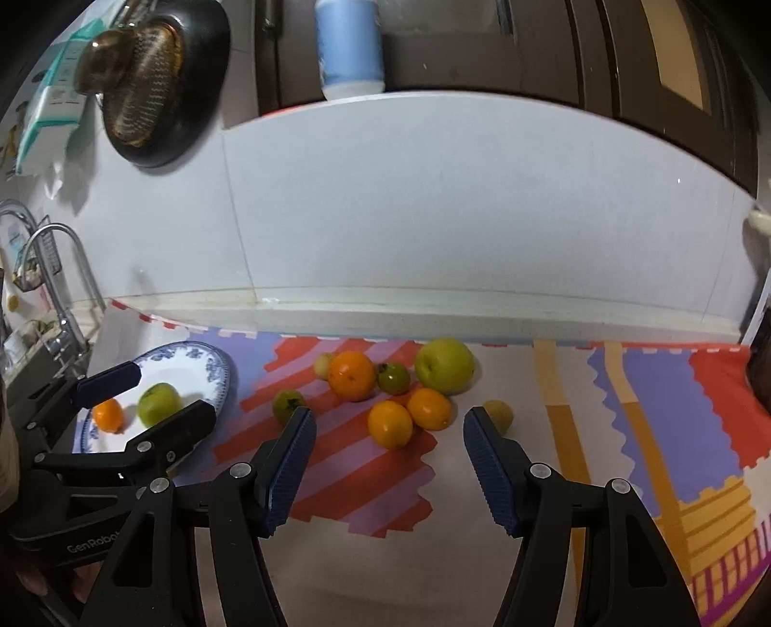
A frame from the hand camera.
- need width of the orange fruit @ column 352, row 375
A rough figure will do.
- about 4 centimeters
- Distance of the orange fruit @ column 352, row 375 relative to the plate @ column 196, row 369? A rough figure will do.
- about 20 centimeters
